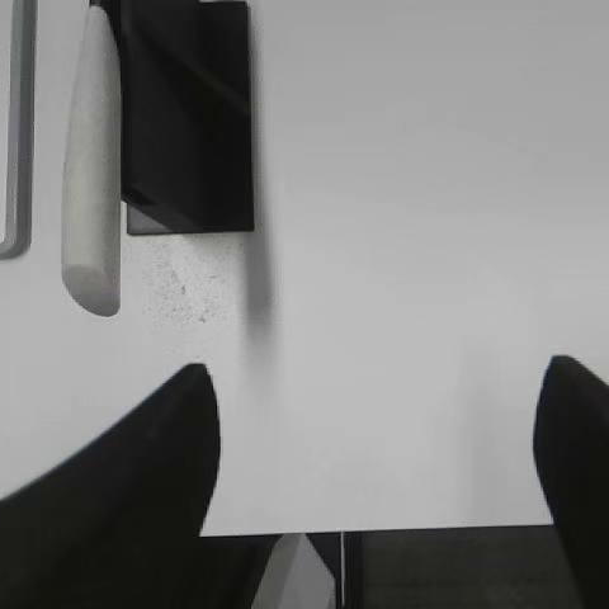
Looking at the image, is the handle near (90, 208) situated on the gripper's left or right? left
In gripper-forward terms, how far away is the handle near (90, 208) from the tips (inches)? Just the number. 5.5
